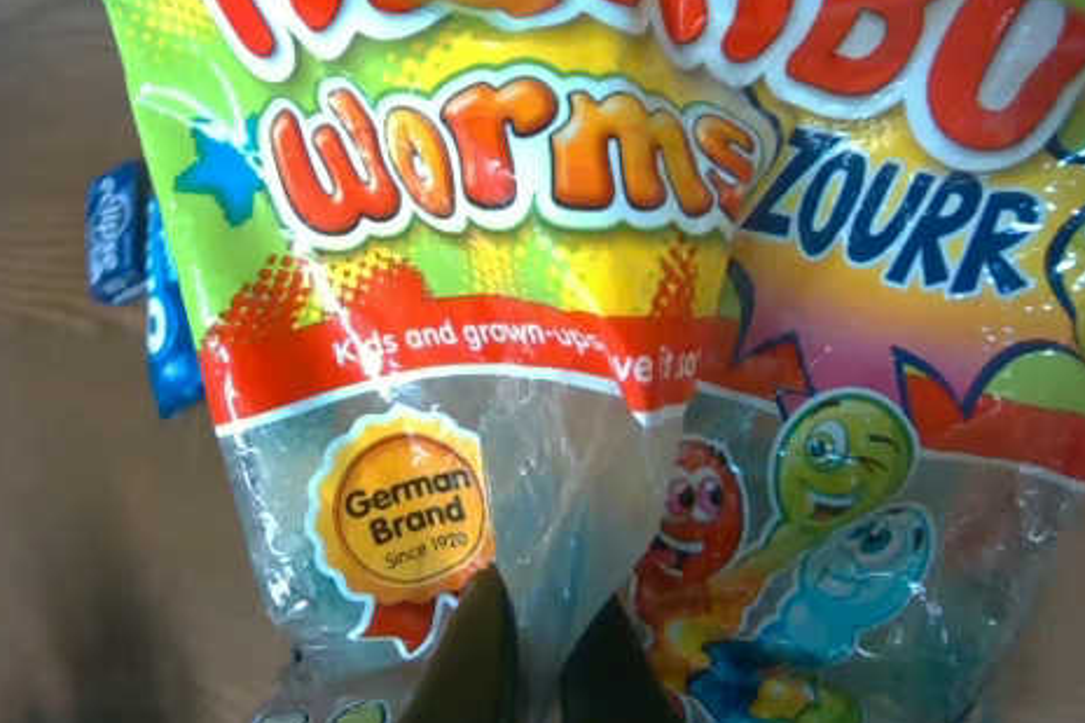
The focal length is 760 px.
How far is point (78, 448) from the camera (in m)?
0.426
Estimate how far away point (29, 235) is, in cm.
49.5
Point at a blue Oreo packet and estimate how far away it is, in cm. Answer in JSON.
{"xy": [171, 349], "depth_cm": 35.8}
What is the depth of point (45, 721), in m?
0.386
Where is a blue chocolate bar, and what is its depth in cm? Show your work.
Location: (115, 200)
Edge pixels: (116, 169), (116, 303)
Size in the image = 303 - 169 = 134 px
Real size ≈ 7.9 cm
Depth = focal length · real size / size in the image = 760 · 7.9 / 134 = 44.8 cm
